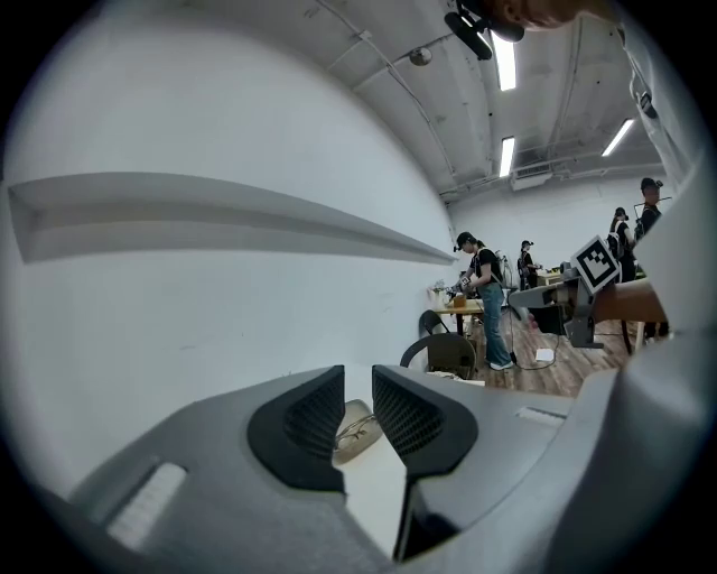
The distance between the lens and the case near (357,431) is 34.2 cm.
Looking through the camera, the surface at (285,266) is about 64.7 cm away.
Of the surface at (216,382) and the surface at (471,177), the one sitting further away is the surface at (471,177).
